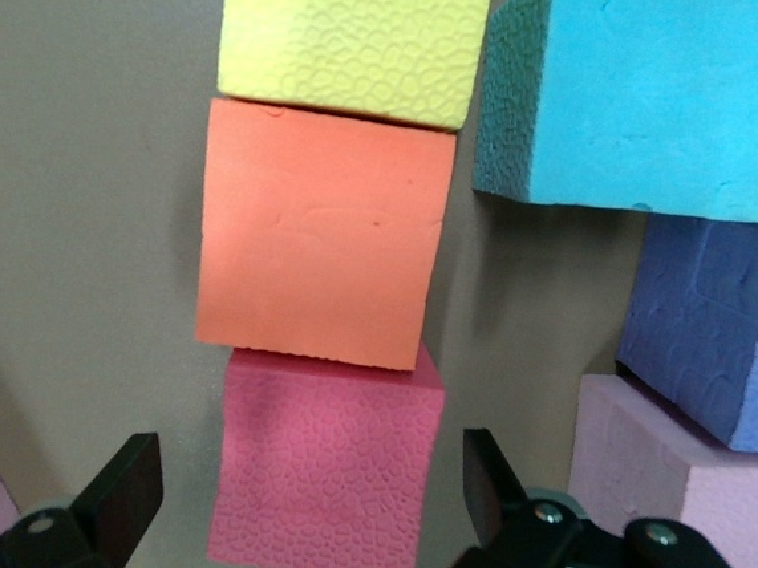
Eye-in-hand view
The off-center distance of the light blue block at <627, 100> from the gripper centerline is 0.077 metres right.
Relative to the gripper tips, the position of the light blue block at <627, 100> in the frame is higher.
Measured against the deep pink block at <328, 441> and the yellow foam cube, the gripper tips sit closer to the deep pink block.
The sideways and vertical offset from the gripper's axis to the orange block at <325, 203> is 0.005 metres right and 0.076 metres up.
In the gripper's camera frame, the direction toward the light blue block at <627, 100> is up.
